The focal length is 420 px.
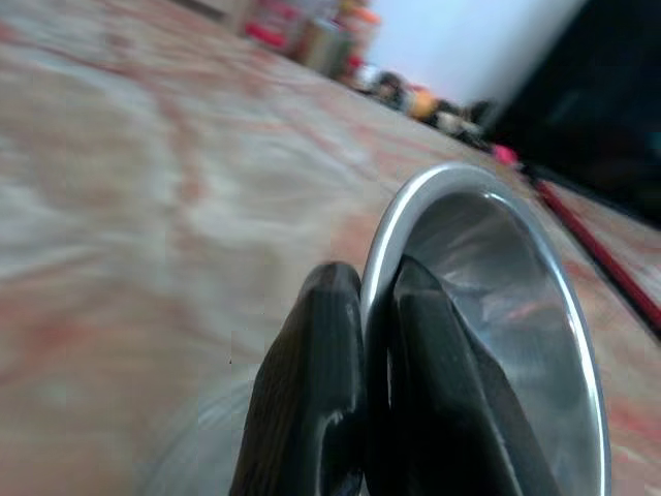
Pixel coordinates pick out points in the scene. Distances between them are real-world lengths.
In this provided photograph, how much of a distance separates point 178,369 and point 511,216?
0.17 m

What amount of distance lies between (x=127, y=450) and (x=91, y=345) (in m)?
0.05

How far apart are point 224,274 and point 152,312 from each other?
0.183 feet

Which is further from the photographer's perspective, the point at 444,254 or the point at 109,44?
the point at 109,44

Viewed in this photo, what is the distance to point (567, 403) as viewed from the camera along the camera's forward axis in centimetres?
15.8

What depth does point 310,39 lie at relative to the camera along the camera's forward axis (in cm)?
107.2

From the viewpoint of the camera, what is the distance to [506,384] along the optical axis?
0.07 m

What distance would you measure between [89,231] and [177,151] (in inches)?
5.17

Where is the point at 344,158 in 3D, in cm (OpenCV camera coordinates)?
(1.2, -10.8, 51.0)

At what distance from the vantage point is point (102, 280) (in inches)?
8.73

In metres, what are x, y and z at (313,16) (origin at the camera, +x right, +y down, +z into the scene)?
(-0.055, -0.606, 1.089)

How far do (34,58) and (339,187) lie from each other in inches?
11.73

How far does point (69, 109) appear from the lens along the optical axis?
330 mm

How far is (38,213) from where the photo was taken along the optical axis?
0.24 metres

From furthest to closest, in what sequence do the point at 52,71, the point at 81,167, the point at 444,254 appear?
1. the point at 52,71
2. the point at 81,167
3. the point at 444,254

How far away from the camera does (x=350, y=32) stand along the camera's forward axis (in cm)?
120.7

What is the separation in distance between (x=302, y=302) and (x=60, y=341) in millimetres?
167

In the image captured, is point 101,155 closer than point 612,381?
Yes

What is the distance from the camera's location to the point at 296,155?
45.5 cm

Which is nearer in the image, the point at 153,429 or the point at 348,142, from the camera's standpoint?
the point at 153,429

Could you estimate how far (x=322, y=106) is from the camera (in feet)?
2.08

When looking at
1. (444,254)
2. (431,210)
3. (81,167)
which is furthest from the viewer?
(81,167)

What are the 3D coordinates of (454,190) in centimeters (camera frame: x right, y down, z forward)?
(3.5, -1.7, 12.3)
